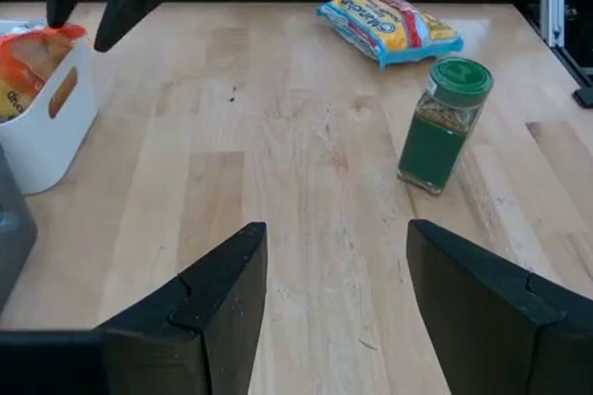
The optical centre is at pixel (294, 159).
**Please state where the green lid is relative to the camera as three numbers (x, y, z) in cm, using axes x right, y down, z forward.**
11.8, -5.8, 30.4

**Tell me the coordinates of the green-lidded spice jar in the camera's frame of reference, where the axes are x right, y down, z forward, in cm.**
11.0, -3.6, 30.6

